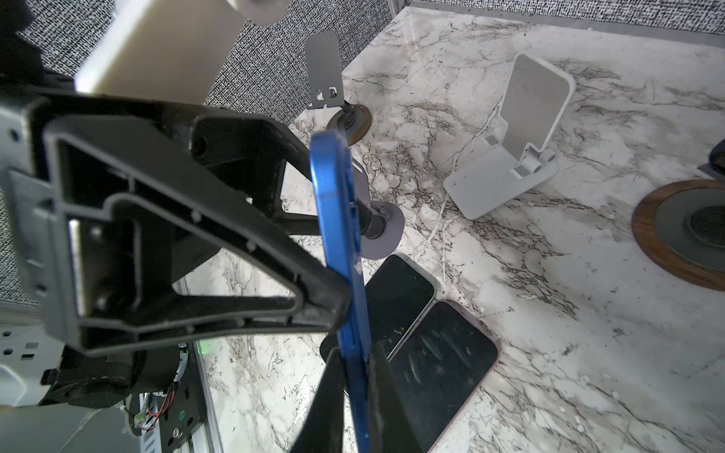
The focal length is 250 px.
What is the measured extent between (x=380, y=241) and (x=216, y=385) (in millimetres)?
296

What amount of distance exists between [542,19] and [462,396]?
0.522 metres

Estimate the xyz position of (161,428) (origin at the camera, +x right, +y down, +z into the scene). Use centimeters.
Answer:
(-26.2, 27.3, 34.8)

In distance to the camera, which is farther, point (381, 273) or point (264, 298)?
point (381, 273)

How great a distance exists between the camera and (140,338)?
78 millimetres

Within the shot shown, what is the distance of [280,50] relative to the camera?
0.542 meters

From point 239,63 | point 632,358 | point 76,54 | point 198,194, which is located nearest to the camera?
point 198,194

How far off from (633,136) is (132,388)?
25.73 inches

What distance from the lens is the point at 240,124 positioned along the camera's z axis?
0.124 metres

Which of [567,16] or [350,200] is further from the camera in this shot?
[567,16]

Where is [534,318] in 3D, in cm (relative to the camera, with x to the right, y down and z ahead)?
(17.3, 9.0, 23.9)

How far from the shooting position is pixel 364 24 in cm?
61.2

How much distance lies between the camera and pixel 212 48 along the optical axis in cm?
10.5

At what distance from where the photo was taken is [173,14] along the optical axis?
0.086 m

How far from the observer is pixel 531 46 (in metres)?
0.375

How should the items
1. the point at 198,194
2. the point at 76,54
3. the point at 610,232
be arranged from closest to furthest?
the point at 198,194
the point at 610,232
the point at 76,54

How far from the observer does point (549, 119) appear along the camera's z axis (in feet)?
0.720

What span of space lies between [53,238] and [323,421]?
0.078 meters

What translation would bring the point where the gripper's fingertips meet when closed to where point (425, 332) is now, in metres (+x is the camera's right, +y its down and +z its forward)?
(0.077, 0.062, 0.169)

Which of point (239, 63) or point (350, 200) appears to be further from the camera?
point (239, 63)

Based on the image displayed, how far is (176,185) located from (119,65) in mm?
56

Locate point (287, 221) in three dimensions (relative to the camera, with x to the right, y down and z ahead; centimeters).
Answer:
(-4.1, 0.2, 16.0)

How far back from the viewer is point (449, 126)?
37.7cm

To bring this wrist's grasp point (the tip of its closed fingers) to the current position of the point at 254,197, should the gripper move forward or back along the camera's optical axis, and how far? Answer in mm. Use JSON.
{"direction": "forward", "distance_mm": 66}

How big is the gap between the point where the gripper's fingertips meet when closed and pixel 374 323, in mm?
209

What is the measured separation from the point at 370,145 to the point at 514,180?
0.721ft

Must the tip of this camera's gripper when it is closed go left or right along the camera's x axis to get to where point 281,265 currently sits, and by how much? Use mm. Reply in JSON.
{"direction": "left", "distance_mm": 20}
